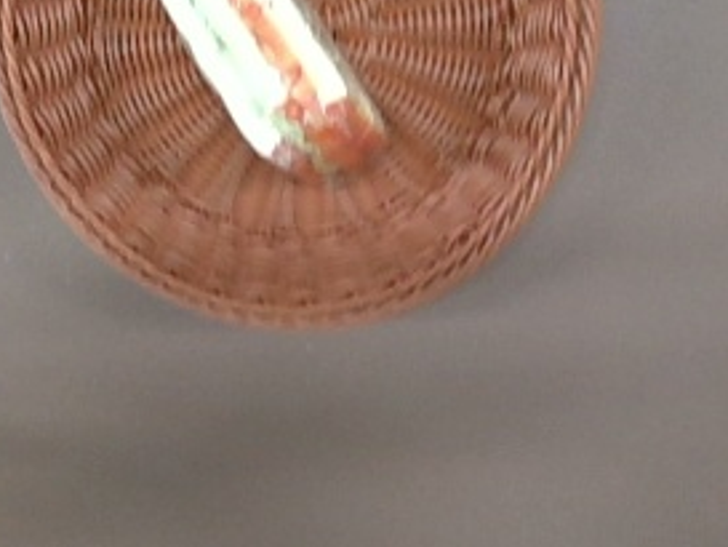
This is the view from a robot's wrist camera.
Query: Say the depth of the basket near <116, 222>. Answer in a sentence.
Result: I'd estimate 53.9 centimetres.
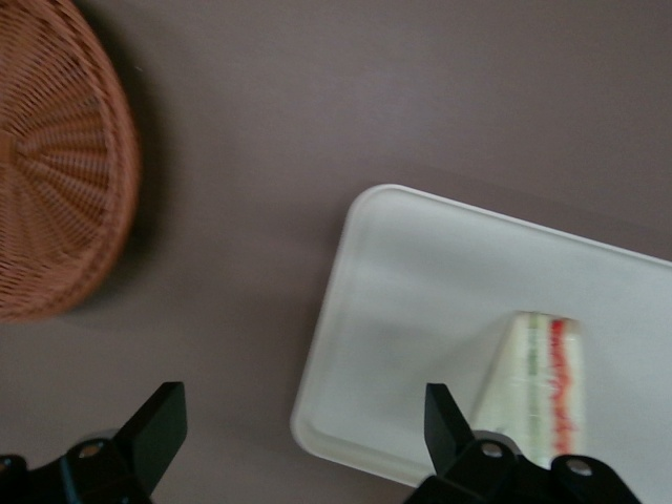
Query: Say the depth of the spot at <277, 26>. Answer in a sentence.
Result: I'd estimate 31.1 centimetres.
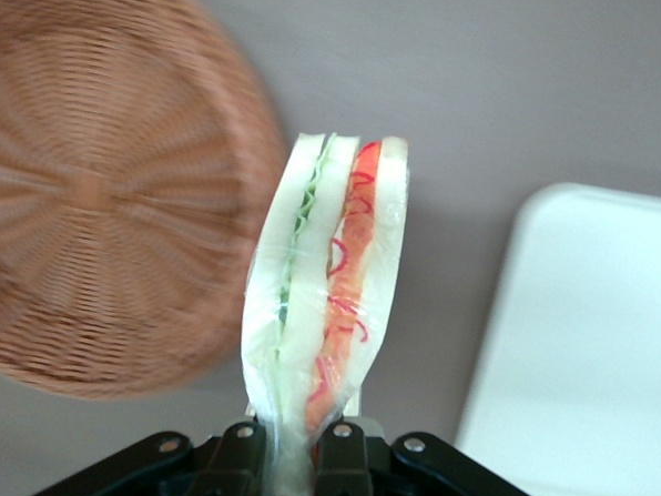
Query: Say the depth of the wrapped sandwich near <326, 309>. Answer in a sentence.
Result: I'd estimate 13.2 centimetres.
